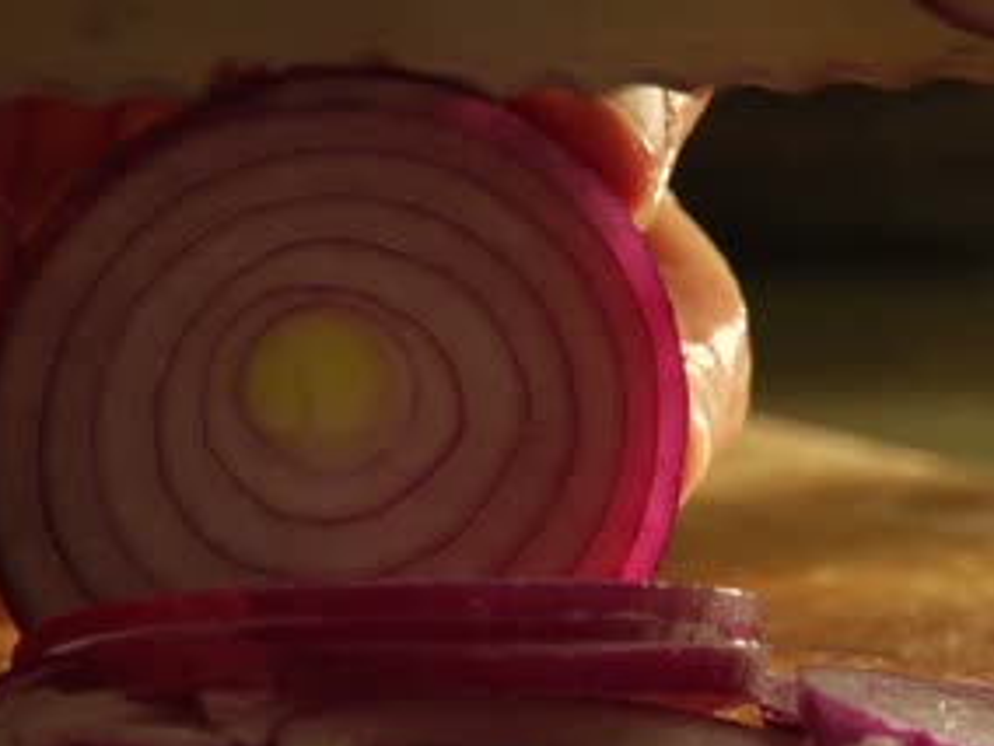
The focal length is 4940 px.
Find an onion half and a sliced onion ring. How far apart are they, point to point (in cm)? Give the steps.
Onion half: pixel (330, 362), depth ≈ 50.2 cm
Sliced onion ring: pixel (421, 618), depth ≈ 46.7 cm
Difference in the image plane ≈ 2.6 cm
Depth difference = 50.2 − 46.7 = 3.5 cm
Total distance = √(difference in the image plane² + depth difference²) = √(2.6² + 3.5²) = 4.4 cm
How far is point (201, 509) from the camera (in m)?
0.505
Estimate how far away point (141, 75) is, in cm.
48.3
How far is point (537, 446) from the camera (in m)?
0.504
